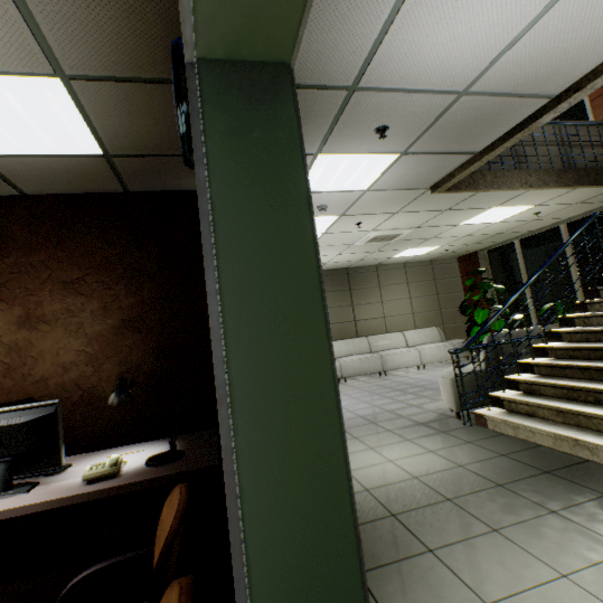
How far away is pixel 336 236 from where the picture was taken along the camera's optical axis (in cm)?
715

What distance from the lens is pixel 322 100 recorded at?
9.10 feet

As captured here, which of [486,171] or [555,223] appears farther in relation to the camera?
[555,223]

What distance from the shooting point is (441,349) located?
10604mm

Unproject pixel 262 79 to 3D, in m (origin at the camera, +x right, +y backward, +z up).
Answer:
(-0.08, -0.73, 0.47)

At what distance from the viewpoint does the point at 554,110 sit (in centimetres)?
324

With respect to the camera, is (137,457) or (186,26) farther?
(137,457)

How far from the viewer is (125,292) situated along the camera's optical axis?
3824 millimetres

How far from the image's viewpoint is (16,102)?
92.9 inches

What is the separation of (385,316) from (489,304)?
2.93 meters

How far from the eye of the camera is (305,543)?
0.65 m

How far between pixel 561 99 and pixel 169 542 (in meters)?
4.28

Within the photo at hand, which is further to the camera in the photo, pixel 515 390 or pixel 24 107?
pixel 515 390

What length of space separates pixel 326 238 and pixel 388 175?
113 inches

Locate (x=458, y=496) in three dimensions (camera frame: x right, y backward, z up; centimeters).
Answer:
(128, -306, -159)

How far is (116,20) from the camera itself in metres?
1.86

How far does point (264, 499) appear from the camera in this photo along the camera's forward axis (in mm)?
641

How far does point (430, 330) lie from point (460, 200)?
6250 mm

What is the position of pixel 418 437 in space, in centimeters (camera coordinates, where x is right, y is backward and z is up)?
(147, -461, -169)

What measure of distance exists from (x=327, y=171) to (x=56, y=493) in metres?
3.69

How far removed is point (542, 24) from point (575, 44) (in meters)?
0.47

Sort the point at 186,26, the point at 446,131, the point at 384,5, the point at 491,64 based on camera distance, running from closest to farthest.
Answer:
1. the point at 186,26
2. the point at 384,5
3. the point at 491,64
4. the point at 446,131

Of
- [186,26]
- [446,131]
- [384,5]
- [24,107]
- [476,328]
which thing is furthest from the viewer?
[476,328]
